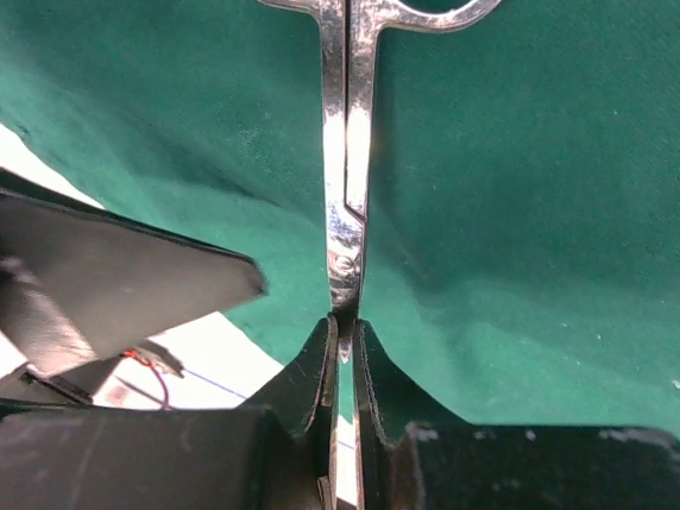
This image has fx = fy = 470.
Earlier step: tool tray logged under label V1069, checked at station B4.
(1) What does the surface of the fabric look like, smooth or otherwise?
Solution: Softly wrinkled, with small specks
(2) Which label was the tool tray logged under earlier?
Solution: V1069
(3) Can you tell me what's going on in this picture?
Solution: Dark gripper jaws are at the tip of a shiny metal scissor-like instrument lying over a green cloth, with a white surface showing at the lower left.
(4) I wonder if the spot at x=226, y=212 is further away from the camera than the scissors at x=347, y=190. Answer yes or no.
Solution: yes
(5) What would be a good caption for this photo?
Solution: A robotic gripper meets the tip of a shiny metal instrument over green cloth.
